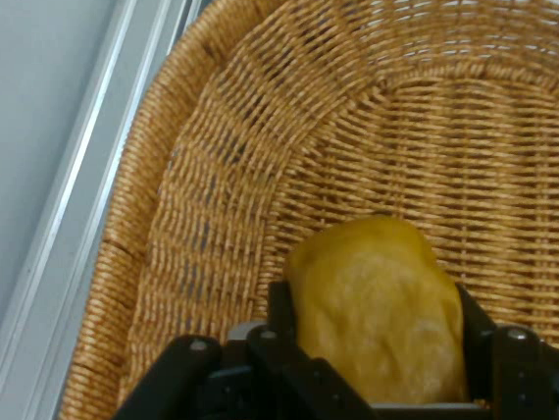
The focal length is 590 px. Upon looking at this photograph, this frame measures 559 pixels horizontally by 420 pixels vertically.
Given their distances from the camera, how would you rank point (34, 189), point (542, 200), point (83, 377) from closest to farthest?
point (83, 377), point (542, 200), point (34, 189)

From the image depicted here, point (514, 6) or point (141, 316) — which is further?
point (514, 6)

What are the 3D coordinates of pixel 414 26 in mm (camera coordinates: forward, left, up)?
(277, -62, 85)

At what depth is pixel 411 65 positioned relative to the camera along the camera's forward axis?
0.931 feet

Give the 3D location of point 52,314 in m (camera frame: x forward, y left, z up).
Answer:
(0.339, 0.129, -0.060)

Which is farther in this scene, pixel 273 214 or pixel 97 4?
pixel 97 4

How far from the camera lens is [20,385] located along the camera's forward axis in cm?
32.8

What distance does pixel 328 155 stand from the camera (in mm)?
281

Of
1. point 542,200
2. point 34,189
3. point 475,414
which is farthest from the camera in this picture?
point 34,189

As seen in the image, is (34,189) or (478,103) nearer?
(478,103)

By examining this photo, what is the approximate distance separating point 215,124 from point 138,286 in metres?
0.08

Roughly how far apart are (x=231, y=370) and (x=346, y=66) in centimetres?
18.8

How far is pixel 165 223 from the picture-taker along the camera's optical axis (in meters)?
0.24

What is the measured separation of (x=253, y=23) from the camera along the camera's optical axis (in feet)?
0.84

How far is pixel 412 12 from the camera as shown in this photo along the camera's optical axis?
27.4 centimetres

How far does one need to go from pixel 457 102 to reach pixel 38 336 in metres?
0.26

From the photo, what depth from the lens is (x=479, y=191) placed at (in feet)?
0.86

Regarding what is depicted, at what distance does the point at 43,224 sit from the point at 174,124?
159 mm

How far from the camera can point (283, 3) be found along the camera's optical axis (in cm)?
25.8

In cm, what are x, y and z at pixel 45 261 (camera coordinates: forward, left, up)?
(35.1, 13.8, -3.1)

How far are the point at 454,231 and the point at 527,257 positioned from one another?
0.03 meters

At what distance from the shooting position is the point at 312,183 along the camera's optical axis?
0.28m

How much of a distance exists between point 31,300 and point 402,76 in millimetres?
241
